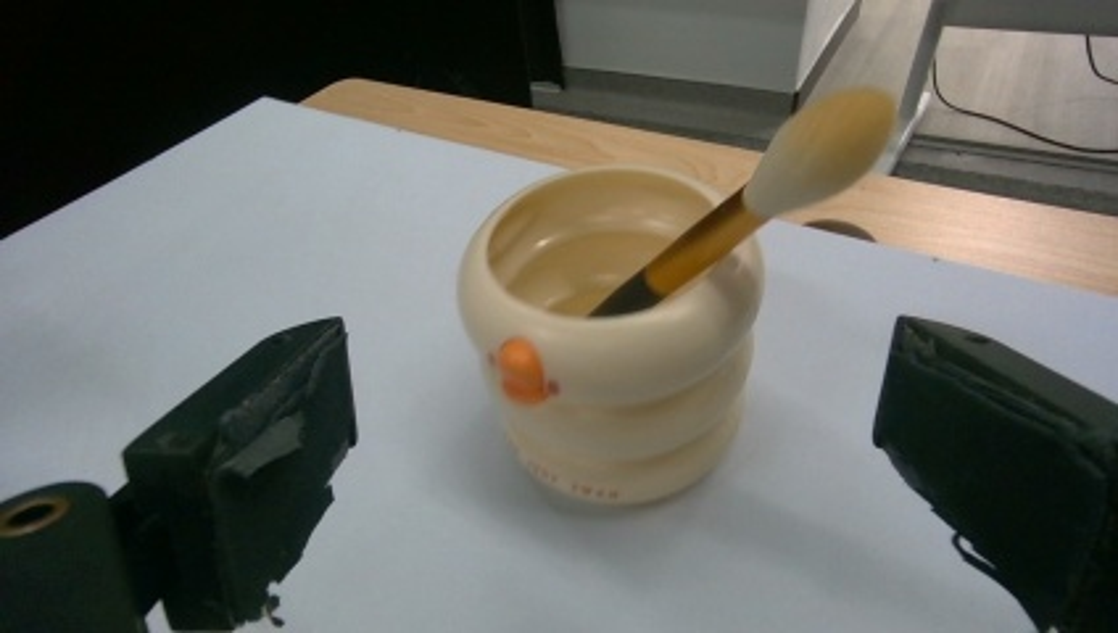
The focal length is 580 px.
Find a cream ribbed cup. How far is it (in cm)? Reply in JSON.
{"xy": [610, 378], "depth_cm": 16.2}
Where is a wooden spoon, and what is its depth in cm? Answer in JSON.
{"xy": [747, 204], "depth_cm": 14.0}
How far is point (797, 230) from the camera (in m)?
0.326
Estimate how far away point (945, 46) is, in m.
1.778
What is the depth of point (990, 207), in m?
0.348
